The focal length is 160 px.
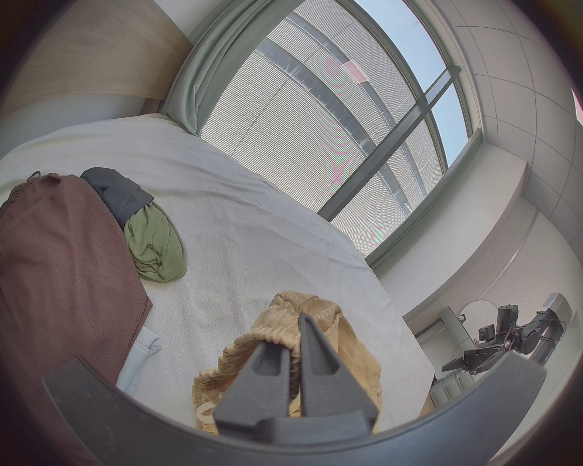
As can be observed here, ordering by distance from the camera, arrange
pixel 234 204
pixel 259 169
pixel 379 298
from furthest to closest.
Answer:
pixel 259 169, pixel 379 298, pixel 234 204

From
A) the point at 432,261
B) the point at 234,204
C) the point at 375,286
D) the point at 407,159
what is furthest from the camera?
the point at 432,261

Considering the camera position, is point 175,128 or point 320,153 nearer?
point 175,128

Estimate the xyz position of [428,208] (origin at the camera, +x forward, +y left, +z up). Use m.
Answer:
(1.566, -1.720, 0.316)

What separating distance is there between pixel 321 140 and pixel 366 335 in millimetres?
1291

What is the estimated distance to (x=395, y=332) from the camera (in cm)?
60.3

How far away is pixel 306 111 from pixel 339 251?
1024 millimetres

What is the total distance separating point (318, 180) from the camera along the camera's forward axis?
53.19 inches

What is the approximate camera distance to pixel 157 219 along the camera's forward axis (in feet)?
0.72

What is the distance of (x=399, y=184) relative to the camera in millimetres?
1449

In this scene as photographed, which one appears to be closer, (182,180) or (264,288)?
(264,288)

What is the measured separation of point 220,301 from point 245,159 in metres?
1.08

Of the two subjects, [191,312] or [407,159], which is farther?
[407,159]

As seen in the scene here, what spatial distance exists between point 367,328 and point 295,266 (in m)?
0.35

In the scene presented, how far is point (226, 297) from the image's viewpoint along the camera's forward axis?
25.5 cm

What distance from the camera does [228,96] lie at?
76.4 cm

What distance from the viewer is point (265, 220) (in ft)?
1.93

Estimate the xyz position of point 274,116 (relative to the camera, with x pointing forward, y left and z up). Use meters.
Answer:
(0.934, 0.114, 0.817)

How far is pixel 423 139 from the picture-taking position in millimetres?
1194

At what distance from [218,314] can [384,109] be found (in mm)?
1799

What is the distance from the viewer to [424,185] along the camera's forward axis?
1544 mm

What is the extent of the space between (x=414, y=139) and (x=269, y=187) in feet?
5.05

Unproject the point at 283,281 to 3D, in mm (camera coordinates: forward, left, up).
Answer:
(396, 19, -124)
